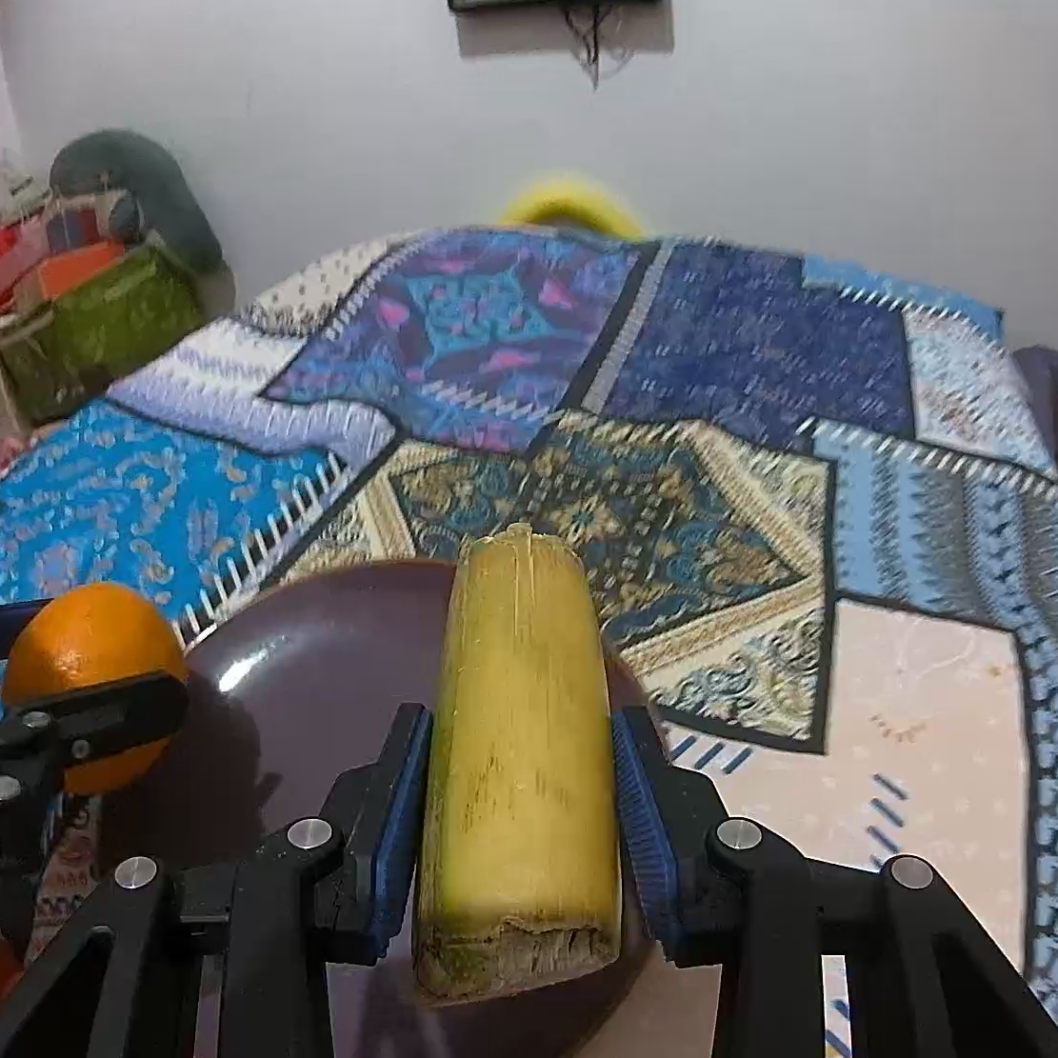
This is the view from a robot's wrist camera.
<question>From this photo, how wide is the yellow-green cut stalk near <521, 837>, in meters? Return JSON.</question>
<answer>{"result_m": 0.031}</answer>
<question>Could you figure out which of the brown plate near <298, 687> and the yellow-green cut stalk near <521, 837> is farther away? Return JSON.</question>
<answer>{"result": "brown plate"}</answer>
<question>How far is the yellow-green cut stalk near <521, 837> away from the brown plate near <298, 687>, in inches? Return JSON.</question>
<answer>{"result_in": 5.7}</answer>
